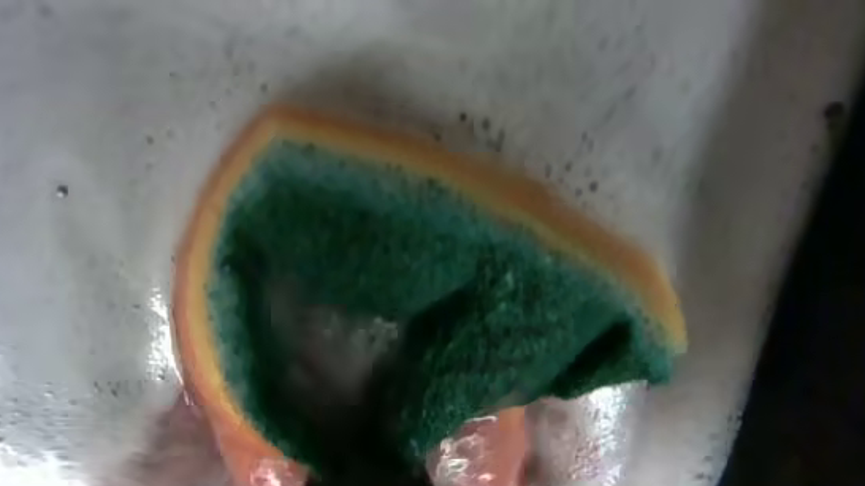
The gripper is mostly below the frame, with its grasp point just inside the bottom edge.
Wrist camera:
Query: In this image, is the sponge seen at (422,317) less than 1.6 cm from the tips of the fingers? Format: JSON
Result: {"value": false}
